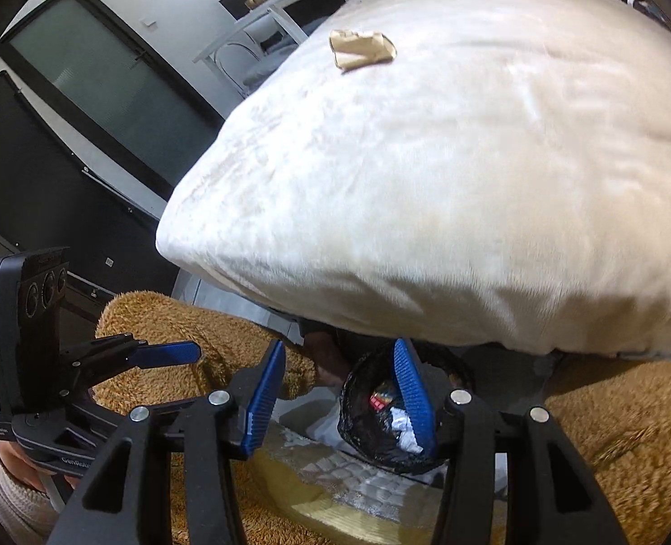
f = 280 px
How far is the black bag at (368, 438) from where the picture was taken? About 46.3 cm.
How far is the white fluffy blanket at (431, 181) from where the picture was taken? About 19.6 cm.
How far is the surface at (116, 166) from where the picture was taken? About 103.5 cm.
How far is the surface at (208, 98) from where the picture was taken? About 144.0 cm.
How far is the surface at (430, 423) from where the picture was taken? About 6.9 cm.
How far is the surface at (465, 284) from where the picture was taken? About 17.4 cm.
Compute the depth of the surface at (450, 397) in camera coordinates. Estimated at 7.4 cm.
